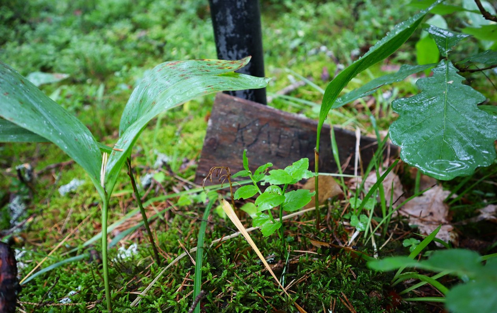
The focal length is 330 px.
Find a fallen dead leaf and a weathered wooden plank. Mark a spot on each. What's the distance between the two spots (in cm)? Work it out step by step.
Fallen dead leaf: pixel (431, 214), depth ≈ 33.4 cm
Weathered wooden plank: pixel (271, 139), depth ≈ 39.2 cm
Difference in the image plane ≈ 17.6 cm
Depth difference = 39.2 − 33.4 = 5.8 cm
Total distance = √(difference in the image plane² + depth difference²) = √(17.6² + 5.8²) = 18.5 cm
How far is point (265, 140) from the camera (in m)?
0.392
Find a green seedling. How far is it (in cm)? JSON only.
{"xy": [274, 193], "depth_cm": 24.2}
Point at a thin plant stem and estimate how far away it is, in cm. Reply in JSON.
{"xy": [142, 211], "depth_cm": 25.2}
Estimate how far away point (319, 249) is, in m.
0.275
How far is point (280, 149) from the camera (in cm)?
38.9
